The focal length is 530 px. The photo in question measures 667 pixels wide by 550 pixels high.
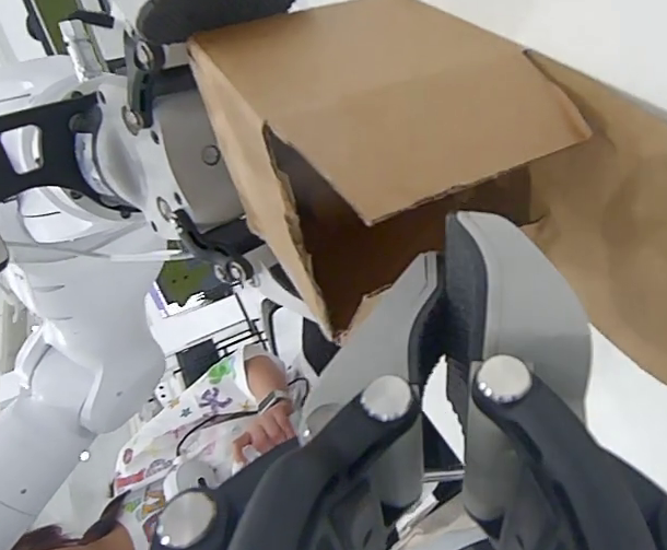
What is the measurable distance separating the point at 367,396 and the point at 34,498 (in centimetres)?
57.8

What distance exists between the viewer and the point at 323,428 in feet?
0.289

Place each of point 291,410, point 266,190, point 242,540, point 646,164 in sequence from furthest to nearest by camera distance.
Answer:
point 291,410
point 266,190
point 646,164
point 242,540

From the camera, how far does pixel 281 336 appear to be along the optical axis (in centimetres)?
112.1

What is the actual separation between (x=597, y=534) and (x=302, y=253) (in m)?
0.111

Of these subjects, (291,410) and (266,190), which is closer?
(266,190)

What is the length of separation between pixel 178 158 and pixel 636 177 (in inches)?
6.88

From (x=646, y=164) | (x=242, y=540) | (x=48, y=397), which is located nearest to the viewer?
(x=242, y=540)

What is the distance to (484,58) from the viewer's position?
13.9cm

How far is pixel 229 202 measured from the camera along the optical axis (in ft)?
0.774

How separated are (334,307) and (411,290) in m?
0.062

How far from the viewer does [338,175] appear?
12.3 centimetres

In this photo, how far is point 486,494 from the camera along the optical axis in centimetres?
8.9

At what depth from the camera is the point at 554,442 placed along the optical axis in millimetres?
71

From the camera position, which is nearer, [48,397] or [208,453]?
[48,397]

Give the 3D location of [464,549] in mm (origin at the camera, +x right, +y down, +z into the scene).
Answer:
(139, 304, 570)

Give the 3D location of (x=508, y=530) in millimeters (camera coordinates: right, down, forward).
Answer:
(29, 44, 86)

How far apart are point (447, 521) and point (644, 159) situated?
3.060ft

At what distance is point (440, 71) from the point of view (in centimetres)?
13.8

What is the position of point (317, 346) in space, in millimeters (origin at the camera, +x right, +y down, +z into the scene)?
(-29, 118, 947)

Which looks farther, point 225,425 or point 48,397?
point 225,425

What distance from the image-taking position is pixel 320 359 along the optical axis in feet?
3.136

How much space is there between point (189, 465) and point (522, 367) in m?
0.945
